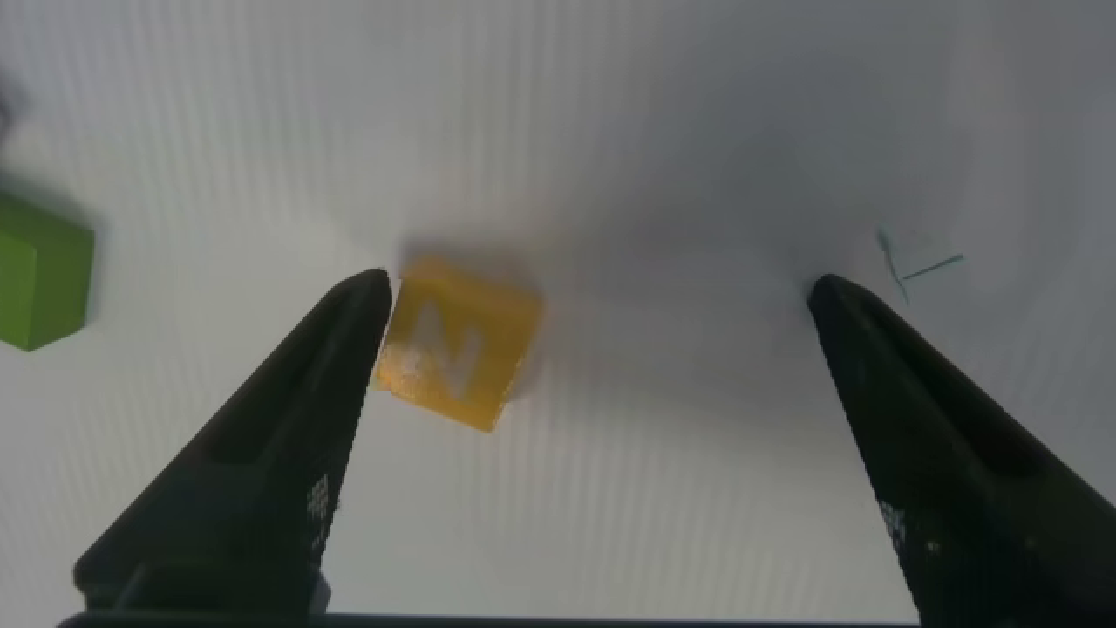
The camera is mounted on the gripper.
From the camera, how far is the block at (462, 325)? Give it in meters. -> 0.12
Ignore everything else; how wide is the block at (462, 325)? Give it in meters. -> 0.03
